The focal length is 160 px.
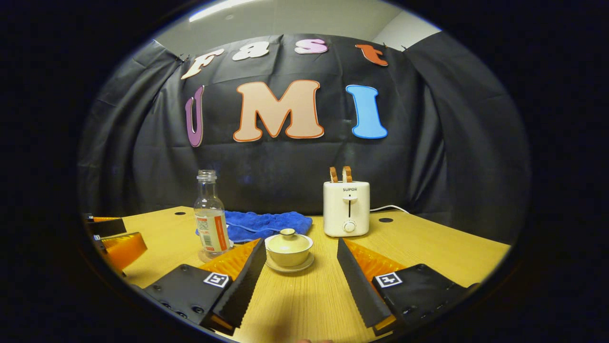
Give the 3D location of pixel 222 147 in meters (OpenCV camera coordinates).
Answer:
(-0.365, -0.138, 0.591)

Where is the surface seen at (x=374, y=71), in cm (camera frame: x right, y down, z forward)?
(38.2, -64.8, 58.3)

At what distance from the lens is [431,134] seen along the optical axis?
20.77 inches

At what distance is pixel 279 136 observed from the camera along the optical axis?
59.1 cm

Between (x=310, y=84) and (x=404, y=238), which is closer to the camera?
(x=404, y=238)

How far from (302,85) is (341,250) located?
2.317 feet

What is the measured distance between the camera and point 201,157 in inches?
23.35

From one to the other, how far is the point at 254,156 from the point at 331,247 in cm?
48.2

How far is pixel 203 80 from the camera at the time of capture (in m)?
0.558

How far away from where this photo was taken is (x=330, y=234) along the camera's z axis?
39.3cm

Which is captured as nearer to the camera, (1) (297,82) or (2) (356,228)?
(2) (356,228)

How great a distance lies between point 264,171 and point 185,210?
501mm

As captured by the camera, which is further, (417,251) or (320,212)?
(320,212)

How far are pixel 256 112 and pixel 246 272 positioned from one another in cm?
64.0

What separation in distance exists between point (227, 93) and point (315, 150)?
21.30 inches

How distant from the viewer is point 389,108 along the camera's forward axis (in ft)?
1.903

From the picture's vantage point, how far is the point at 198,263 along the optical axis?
0.205m

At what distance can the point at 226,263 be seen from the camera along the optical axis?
0.087 metres

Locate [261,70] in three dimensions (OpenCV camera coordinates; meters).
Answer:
(-0.221, -0.608, 0.574)

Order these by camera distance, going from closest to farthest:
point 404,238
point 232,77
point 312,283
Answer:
point 312,283, point 404,238, point 232,77

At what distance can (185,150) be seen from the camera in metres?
0.590

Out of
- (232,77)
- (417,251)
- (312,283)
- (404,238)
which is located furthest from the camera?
(232,77)

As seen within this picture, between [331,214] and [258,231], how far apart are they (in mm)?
210
